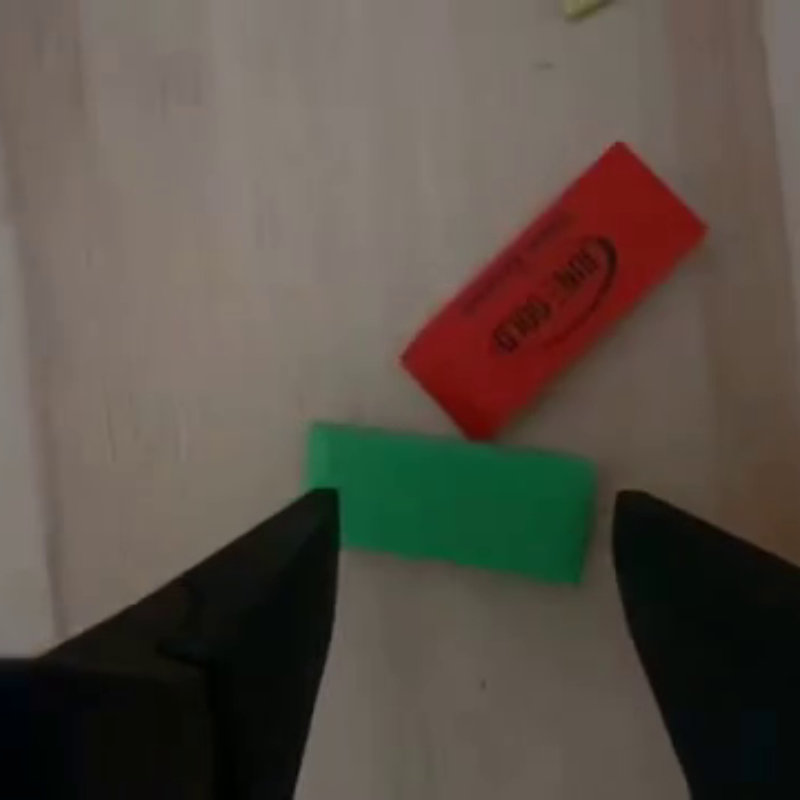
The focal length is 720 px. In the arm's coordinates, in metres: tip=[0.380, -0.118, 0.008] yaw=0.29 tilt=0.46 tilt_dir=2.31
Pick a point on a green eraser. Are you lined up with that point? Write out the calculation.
Green eraser: pixel (456, 501)
Spot straight below the gripper: (498, 526)
Error right in the image ~ -0.007 m
Error up in the image ~ 0.004 m
Image right, in the arm's axes = (cos(yaw), sin(yaw)) = (cos(0.29), sin(0.29)) = (0.958, 0.286)
Image up, in the arm's axes = (-sin(yaw), cos(yaw)) = (-0.286, 0.958)
Move = error right * image right + error up * image up = -0.007 * (0.958, 0.286) + 0.004 * (-0.286, 0.958) = (-0.008, 0.002) m
Target = tip + move = (0.380, -0.118) + (-0.008, 0.002) = (0.372, -0.116) m
Length of the move = sqrt((-0.008)**2 + 0.002**2) = 0.008 m
Lined up (within 0.02 m)? 0.008 < 0.02, so yes
